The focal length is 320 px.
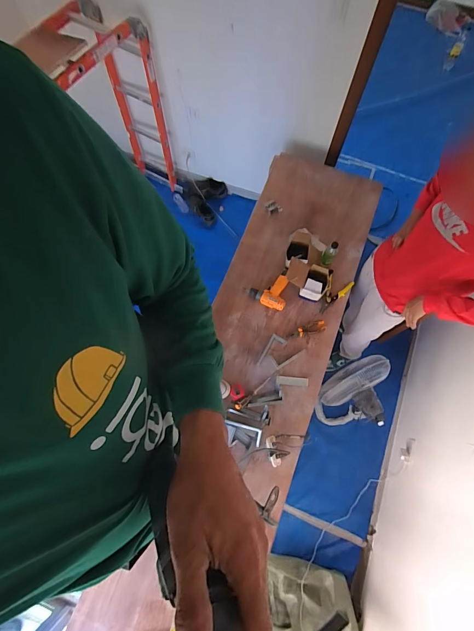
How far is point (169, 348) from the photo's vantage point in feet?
1.10

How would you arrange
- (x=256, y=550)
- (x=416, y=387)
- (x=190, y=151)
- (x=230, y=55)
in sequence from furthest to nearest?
1. (x=190, y=151)
2. (x=416, y=387)
3. (x=230, y=55)
4. (x=256, y=550)

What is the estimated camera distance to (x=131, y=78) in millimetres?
1759

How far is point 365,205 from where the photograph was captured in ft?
5.28

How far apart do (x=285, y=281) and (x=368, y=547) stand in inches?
58.75

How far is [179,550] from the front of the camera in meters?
0.24

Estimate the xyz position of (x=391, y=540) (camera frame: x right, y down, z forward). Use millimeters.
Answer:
(794, 1157, 1651)

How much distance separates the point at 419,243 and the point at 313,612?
1.78 metres

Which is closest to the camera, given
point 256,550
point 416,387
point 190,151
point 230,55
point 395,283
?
point 256,550

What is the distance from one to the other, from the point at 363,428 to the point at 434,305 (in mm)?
1076

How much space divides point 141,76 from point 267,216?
1.03 m

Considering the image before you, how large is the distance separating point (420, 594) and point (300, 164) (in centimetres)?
210.9

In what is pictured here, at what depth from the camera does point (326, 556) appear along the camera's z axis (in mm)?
1741

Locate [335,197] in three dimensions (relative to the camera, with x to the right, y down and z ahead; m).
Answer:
(0.510, -0.608, 1.658)

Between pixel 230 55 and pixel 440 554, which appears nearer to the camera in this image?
pixel 440 554

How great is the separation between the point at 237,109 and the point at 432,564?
8.472 feet

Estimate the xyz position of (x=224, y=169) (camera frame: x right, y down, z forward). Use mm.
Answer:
(-93, -1060, 2327)

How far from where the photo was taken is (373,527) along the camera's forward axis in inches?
68.54

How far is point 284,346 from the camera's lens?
4.794ft

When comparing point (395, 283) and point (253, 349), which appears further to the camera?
point (253, 349)

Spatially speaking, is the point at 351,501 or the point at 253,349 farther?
the point at 351,501

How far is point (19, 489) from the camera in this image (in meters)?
0.21

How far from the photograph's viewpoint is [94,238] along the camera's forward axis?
0.20 m
